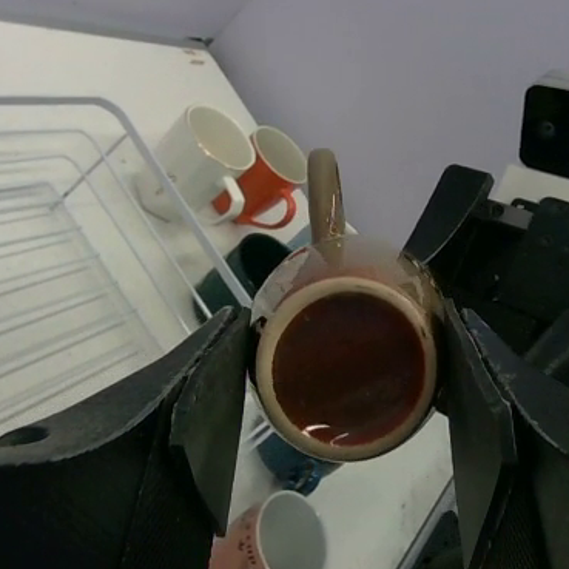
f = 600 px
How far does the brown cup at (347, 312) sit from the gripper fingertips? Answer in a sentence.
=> From the end effector fingertips to the brown cup at (347, 312) it is 1.8 centimeters.
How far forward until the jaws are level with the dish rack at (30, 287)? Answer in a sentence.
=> Along the tool axis, the dish rack at (30, 287) sits beyond the tool tip by 21.6 centimeters.
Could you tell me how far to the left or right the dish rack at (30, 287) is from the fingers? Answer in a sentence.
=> The TCP must translate sideways to align with the dish rack at (30, 287), by 27.3 centimeters to the left.
